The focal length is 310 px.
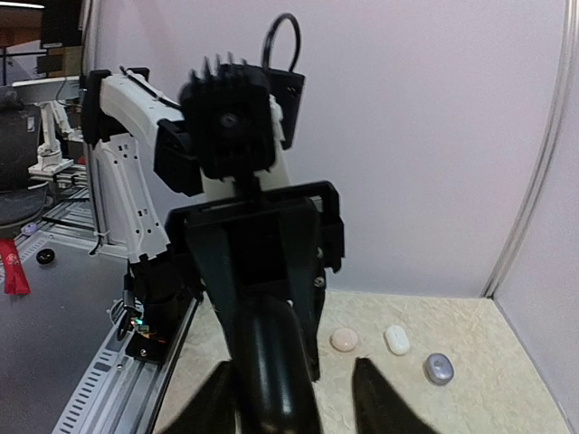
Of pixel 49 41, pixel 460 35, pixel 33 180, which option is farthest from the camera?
pixel 33 180

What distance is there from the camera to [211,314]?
0.541 meters

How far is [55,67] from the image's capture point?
283.3 cm

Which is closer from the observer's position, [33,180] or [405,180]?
[405,180]

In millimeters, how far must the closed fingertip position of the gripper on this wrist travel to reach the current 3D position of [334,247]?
95

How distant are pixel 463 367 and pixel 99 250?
835mm

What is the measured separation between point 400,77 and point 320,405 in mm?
573

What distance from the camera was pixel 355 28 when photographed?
47.5 centimetres

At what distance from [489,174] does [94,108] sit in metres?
0.754

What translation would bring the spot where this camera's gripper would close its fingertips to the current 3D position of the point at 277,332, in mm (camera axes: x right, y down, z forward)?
(-5, -17, -3)

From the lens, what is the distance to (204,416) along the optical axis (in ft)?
0.198

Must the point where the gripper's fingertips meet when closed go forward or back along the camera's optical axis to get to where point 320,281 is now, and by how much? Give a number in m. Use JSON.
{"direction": "forward", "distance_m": 0.078}

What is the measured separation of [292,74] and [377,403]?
0.209m

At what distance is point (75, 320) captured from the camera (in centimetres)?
44.8

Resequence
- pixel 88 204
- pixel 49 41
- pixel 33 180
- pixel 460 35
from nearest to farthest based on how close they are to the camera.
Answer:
pixel 460 35 → pixel 49 41 → pixel 88 204 → pixel 33 180

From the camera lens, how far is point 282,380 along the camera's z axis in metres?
0.078

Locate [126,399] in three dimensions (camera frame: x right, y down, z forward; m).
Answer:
(-0.237, 0.264, 0.346)

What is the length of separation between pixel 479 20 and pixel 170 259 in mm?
710

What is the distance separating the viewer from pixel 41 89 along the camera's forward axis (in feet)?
2.081

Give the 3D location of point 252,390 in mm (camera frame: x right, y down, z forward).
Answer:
(-11, 49, 77)

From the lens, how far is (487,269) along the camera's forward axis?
69.5 cm

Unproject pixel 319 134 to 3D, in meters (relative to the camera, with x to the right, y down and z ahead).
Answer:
(0.054, -0.154, 0.567)

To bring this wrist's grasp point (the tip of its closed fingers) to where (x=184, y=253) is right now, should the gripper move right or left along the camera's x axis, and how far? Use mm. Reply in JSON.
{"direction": "left", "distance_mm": 63}

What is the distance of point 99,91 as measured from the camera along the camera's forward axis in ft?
1.134

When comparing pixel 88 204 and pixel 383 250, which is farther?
pixel 88 204

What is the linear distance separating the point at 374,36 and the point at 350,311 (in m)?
0.532

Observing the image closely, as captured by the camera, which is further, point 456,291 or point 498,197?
point 456,291
